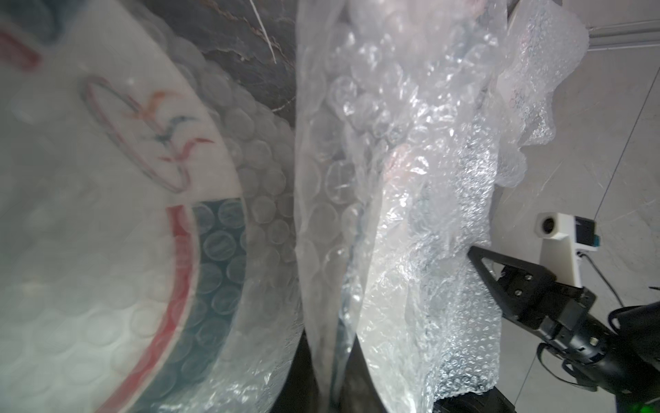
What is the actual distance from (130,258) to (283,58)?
9.9cm

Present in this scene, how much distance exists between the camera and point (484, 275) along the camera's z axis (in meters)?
0.274

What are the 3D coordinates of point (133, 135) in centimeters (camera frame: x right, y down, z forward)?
(-5.6, -1.8, 6.6)

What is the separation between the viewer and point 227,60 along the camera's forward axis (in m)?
0.096

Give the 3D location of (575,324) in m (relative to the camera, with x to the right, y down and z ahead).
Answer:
(0.247, 0.115, 0.230)

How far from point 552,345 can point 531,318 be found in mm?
35

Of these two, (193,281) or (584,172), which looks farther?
(584,172)

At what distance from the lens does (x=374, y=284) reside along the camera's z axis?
0.479ft

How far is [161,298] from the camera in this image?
8.4 cm

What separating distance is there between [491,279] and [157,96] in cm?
33.6

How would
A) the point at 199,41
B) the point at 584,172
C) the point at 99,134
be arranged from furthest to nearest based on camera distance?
the point at 584,172, the point at 199,41, the point at 99,134

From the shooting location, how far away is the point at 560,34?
32.9cm

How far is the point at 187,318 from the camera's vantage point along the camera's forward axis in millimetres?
91

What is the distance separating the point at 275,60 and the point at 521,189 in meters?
0.783

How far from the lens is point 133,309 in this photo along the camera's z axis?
0.078m

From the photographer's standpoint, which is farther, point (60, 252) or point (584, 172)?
point (584, 172)

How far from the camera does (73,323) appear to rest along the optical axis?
0.068 meters
